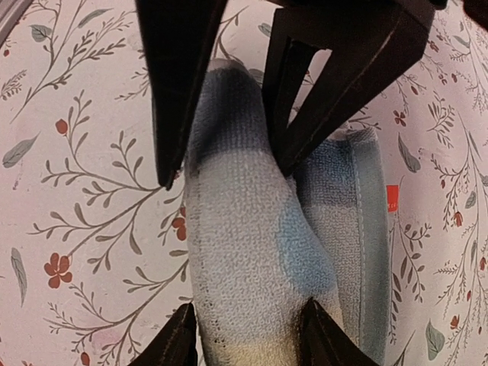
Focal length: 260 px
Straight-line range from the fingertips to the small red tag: 0.11 meters.
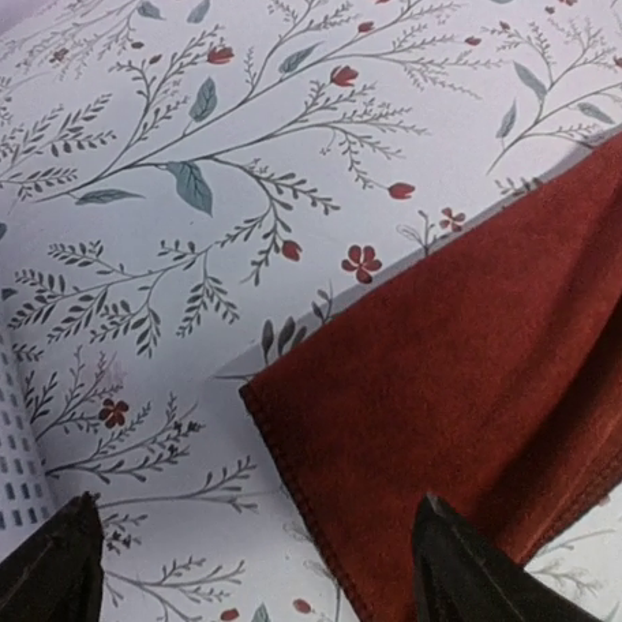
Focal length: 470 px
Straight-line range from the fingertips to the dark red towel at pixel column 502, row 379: 0.12 meters.
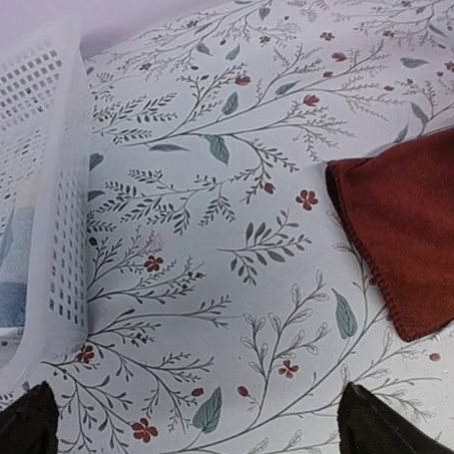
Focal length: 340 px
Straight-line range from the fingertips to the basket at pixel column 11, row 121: 0.41 meters.
